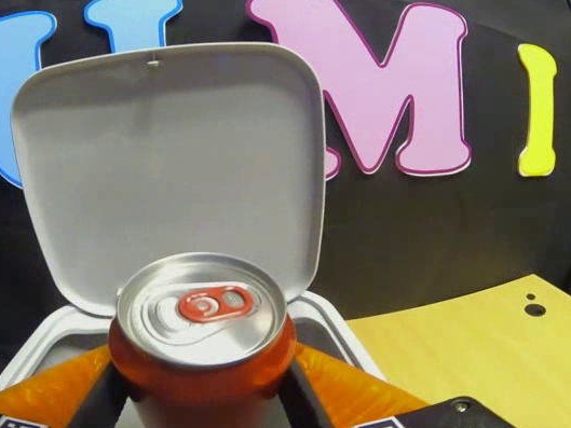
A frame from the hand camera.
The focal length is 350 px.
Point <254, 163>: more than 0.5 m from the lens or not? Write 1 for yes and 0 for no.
0
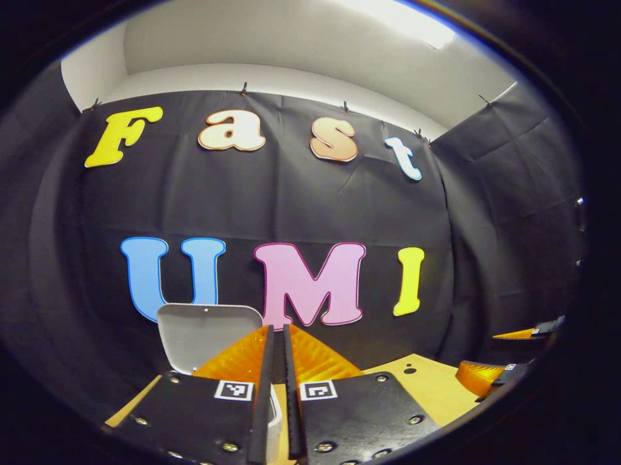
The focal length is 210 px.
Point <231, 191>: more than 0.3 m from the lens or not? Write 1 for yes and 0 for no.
1
